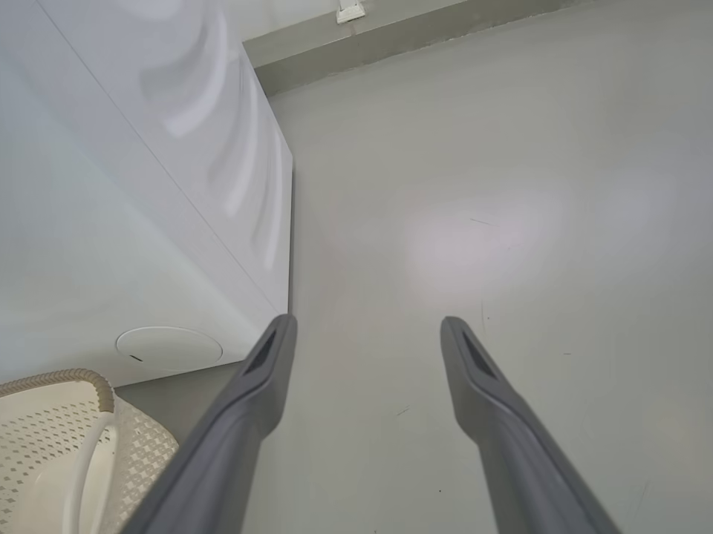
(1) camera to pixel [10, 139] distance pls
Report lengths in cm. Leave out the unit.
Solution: 18.6
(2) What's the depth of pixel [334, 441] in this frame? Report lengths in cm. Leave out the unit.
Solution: 35.3
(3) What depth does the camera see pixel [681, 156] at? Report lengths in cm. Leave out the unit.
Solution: 43.4
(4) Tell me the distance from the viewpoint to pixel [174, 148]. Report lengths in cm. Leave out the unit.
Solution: 28.1
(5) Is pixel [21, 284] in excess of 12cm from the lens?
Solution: Yes
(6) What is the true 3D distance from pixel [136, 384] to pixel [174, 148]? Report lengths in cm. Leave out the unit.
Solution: 32.4
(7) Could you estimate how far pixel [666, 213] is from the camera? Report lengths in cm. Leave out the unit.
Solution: 39.5
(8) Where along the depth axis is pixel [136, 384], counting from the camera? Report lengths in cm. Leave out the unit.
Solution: 45.0
